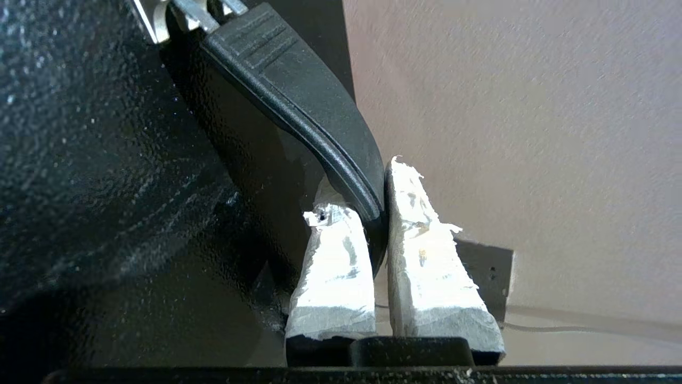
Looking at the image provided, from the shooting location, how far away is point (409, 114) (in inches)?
15.06

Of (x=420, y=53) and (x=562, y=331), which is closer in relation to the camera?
(x=420, y=53)

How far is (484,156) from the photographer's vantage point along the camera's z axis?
1.217 feet

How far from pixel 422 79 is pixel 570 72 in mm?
128

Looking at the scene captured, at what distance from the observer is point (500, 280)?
47.1 cm

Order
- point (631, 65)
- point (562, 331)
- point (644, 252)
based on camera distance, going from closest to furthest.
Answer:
1. point (631, 65)
2. point (644, 252)
3. point (562, 331)

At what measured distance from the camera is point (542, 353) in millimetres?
518

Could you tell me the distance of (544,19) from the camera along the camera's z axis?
27.4 cm

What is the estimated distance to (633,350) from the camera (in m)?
0.427

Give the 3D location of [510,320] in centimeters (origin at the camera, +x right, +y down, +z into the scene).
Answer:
(25.2, 19.1, 50.7)

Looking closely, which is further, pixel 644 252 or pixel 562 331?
pixel 562 331

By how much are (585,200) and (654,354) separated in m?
0.241

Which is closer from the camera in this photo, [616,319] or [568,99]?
[568,99]

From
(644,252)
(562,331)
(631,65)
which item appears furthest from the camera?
(562,331)

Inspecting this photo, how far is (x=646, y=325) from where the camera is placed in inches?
15.55

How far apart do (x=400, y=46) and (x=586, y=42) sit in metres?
0.157

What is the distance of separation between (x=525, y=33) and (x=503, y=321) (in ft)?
1.344

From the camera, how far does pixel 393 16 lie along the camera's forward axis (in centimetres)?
32.9

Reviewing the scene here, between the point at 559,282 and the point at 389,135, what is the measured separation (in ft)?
0.919

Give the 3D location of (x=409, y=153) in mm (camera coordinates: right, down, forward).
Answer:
(83, -47, 416)

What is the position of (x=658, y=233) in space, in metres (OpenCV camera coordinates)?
(0.307, 0.040, 0.327)

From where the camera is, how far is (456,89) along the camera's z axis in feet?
1.119

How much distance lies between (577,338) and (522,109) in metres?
0.348
